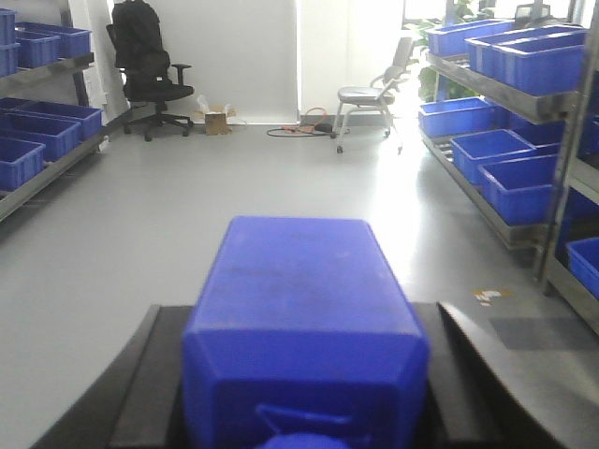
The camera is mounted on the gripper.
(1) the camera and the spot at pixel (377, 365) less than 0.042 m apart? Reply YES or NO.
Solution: NO
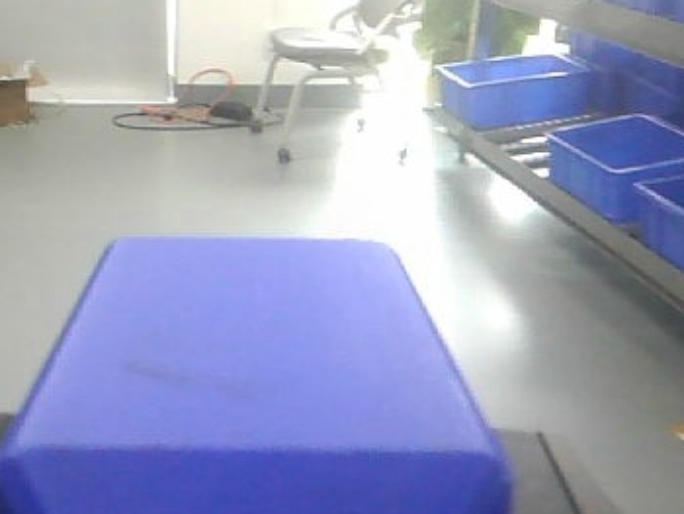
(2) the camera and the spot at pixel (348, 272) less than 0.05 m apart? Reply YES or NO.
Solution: NO
